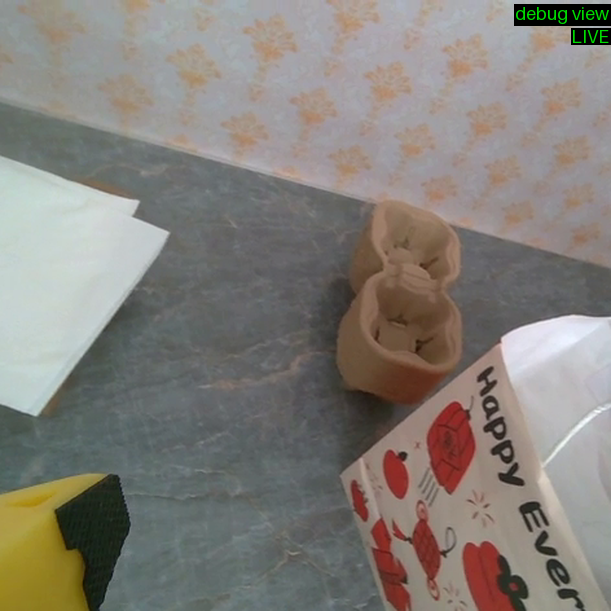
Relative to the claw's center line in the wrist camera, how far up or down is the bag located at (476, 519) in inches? 6.5 down
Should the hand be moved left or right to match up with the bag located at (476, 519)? right
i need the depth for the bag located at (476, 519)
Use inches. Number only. 11.6
